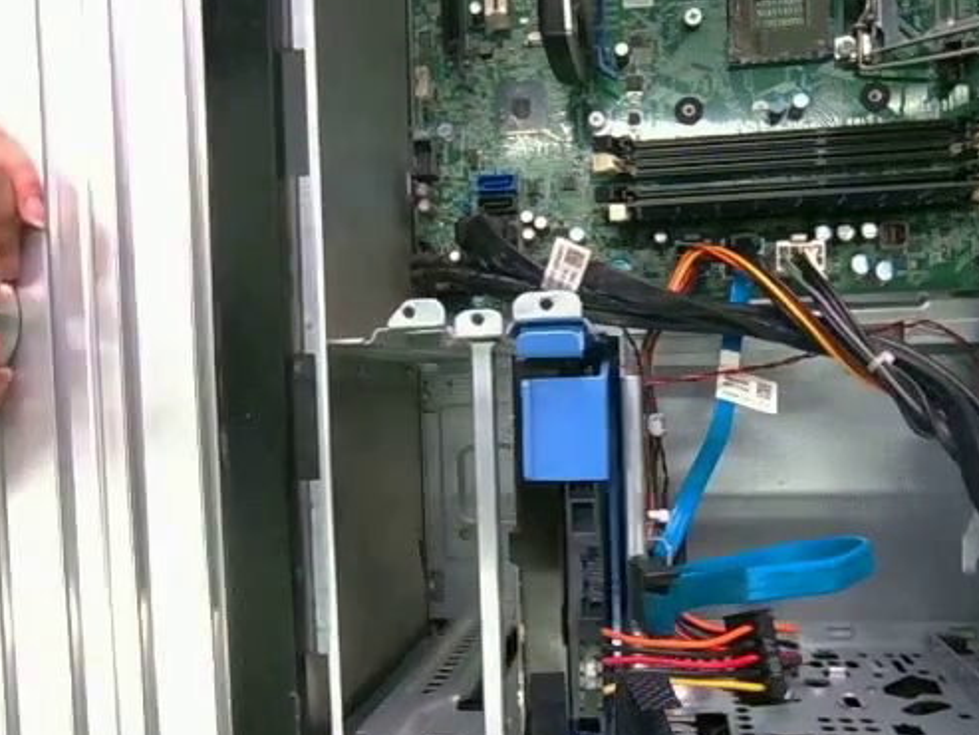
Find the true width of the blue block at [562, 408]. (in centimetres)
~2.2 cm
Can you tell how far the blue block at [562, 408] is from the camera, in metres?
~0.201 m
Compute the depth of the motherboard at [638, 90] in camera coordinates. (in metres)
~0.336 m
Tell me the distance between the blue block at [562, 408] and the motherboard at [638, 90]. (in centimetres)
~19.5 cm
